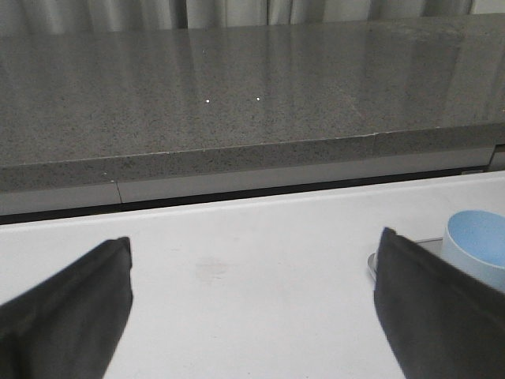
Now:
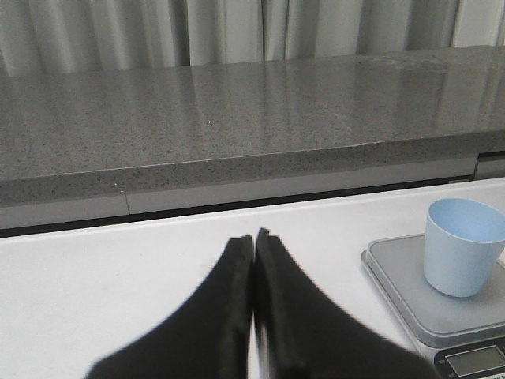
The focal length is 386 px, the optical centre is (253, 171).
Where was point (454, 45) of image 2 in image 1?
[473, 12]
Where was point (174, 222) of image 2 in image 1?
[169, 213]
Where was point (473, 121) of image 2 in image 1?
[493, 109]
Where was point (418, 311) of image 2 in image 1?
hidden
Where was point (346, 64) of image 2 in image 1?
[357, 32]
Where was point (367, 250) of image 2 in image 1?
[375, 254]
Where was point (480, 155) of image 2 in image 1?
[497, 146]
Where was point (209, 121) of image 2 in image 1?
[207, 101]
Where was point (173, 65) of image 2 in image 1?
[169, 27]
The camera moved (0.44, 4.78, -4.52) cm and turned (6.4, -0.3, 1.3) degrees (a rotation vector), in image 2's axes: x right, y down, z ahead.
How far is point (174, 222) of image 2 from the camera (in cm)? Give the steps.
Match in image 1: (169, 213)
Lens distortion: small
Without the rotation = (169, 213) rotated by (-6.4, 0.3, -1.3) degrees = (171, 259)
Shift in y = 259 − 222 = 37 px
Pixels from centre = 259 − 171 = 88 px
Depth = (focal length × move down − pixels from centre × move ahead) / shift = (386 × 4.78 − 88 × (-4.52)) / 37 = (1845.08 − (-397.76)) / 37 = 2242.84 / 37 = 60.6 cm
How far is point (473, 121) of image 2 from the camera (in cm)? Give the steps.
Match in image 1: (493, 109)
Lens distortion: small
Without the rotation = (493, 109) rotated by (-6.4, 0.3, -1.3) degrees = (492, 147)
Shift in y = 147 − 121 = 26 px
Pixels from centre = 147 − 171 = -24 px
Depth = (focal length × move down − pixels from centre × move ahead) / shift = (386 × 4.78 − (-24) × (-4.52)) / 26 = (1845.08 − 108.48) / 26 = 1736.6 / 26 = 66.8 cm
